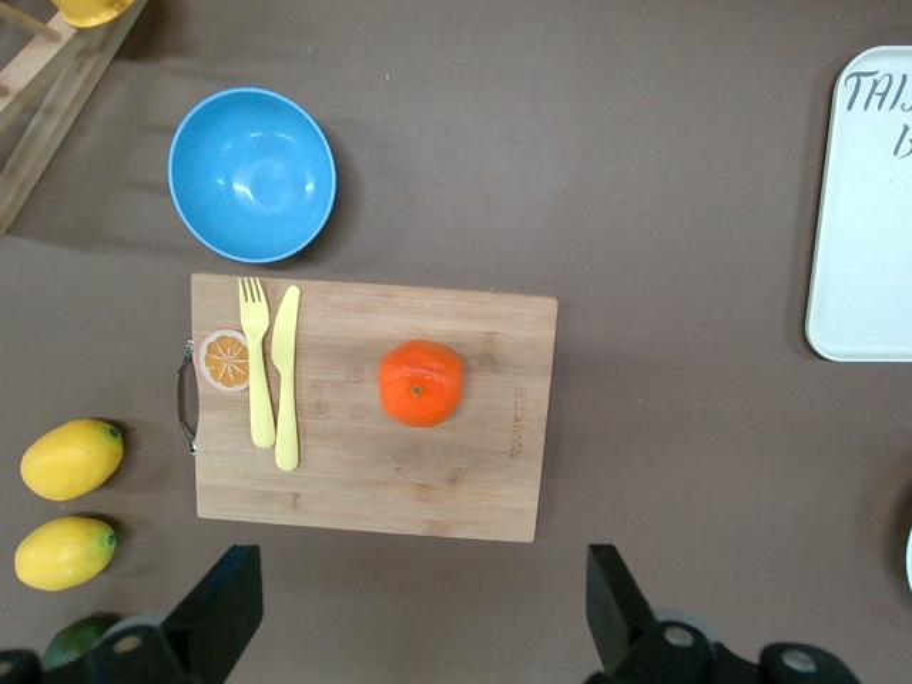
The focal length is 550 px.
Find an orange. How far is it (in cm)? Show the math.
Pixel: (419, 376)
Edge pixels: (420, 339), (420, 426)
Size in the image = 426 − 339 = 87 px
Actual size ≈ 7.2 cm
Distance = focal length × actual size / size in the image = 550 × 7.2 / 87 = 45.5 cm
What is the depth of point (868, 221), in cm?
47.8
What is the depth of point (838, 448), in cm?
51.7
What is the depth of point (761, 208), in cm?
48.1
